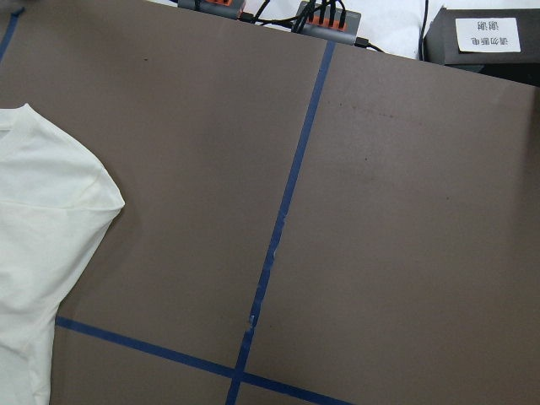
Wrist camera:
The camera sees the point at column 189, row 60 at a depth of 19.0 in.
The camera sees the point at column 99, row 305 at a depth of 17.0 in.
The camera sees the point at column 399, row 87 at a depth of 18.3 in.
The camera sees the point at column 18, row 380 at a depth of 16.4 in.
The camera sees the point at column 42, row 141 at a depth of 18.3 in.
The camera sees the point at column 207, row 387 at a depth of 16.1 in.
